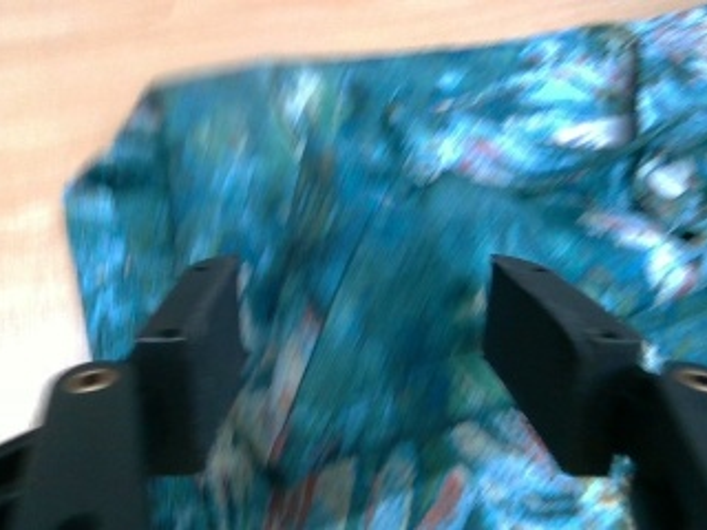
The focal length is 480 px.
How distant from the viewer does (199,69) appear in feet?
0.67

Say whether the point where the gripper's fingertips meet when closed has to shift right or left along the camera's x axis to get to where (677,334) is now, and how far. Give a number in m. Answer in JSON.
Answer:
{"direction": "right", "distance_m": 0.111}

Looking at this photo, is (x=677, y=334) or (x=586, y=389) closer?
(x=586, y=389)

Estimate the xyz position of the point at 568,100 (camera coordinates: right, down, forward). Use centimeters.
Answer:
(10.2, -7.8, 23.6)

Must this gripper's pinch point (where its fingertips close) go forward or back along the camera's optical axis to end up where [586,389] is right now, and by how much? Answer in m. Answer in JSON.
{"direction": "back", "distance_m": 0.039}

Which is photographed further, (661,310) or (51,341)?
(661,310)

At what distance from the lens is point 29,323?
0.13 meters

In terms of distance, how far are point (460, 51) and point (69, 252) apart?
0.634 ft

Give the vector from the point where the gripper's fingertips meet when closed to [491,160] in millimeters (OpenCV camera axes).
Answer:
(56, -51, 90)

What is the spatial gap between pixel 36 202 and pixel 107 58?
0.08m

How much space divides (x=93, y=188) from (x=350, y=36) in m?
0.15

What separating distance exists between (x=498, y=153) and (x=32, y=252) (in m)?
0.18

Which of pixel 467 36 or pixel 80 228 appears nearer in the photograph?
pixel 80 228

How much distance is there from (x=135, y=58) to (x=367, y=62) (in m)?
0.10

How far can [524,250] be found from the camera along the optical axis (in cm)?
17.6

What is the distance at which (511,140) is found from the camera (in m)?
0.21

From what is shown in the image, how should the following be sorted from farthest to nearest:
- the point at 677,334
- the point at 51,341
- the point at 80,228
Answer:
the point at 677,334 → the point at 80,228 → the point at 51,341

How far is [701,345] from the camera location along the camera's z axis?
0.17 m

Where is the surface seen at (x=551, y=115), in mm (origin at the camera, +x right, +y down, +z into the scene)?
(90, -68, 226)

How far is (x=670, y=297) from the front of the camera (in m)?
0.18

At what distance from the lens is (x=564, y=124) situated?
225 millimetres

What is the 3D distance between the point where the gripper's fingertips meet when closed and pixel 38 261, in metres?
0.10

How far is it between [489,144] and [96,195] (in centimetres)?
15.7

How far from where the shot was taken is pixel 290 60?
21.6 cm

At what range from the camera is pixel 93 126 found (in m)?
0.18

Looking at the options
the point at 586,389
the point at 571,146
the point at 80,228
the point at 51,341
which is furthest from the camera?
the point at 571,146

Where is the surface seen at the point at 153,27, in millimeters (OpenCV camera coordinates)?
(-92, -109, 213)
